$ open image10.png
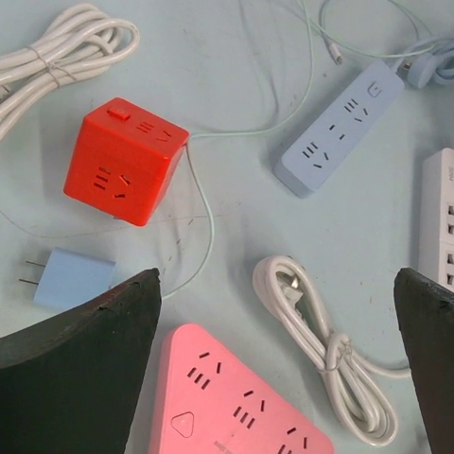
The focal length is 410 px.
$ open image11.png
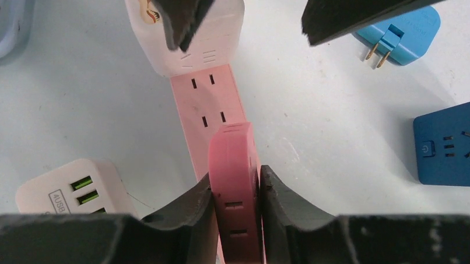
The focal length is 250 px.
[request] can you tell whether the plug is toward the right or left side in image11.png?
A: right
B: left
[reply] A
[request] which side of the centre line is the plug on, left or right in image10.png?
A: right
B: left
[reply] B
